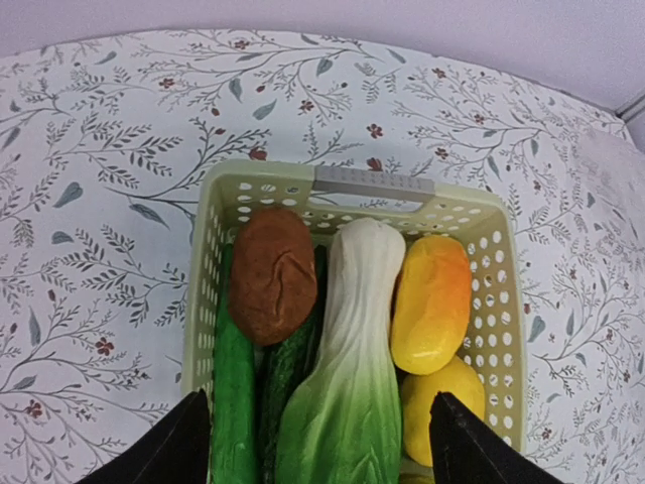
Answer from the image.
proximity winner the spot at (48,194) vs the spot at (144,69): the spot at (48,194)
the spot at (380,400) range from camera: 18.4 centimeters
camera range to the spot at (48,332): 20.8 centimeters
the spot at (566,26) to the spot at (380,400) straight line: 52.0 centimeters
measured depth of the spot at (411,174): 31.6 centimeters
viewer distance to the spot at (566,26): 33.1 centimeters
